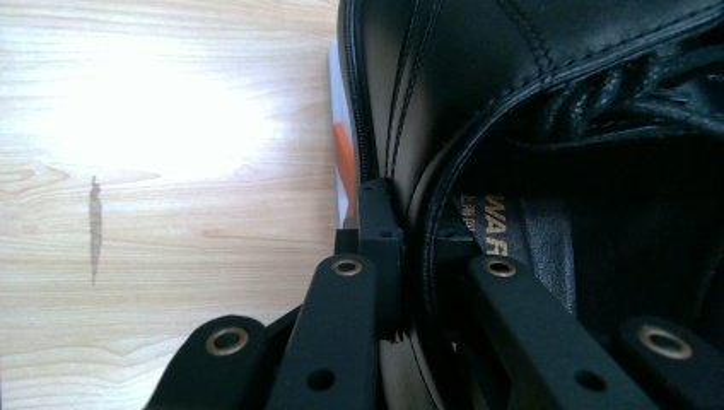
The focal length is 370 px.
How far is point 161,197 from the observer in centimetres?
33.2

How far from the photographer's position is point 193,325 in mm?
342

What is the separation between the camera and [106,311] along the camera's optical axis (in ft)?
1.074

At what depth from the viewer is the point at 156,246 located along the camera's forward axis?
0.333 metres

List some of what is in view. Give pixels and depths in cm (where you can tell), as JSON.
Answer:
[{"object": "pale wooden worktop", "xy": [169, 171], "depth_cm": 33.3}, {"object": "laces", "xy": [615, 103]}, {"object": "printed insole", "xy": [490, 231]}]

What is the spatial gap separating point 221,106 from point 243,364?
0.325m

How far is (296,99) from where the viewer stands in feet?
1.152

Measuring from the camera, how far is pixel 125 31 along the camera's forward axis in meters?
0.320

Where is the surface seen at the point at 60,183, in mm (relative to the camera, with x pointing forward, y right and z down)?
(316, -259, -19)

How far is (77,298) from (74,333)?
0.032 metres

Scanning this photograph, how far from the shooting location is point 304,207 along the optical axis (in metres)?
0.359

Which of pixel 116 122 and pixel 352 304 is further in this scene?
pixel 116 122

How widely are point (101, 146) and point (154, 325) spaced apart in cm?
16.6

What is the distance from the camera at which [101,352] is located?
329 mm

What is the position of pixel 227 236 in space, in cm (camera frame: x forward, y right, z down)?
(34.6, -12.5, 2.9)

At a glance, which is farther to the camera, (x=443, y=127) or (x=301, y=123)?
(x=301, y=123)

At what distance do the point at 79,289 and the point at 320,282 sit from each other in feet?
1.156
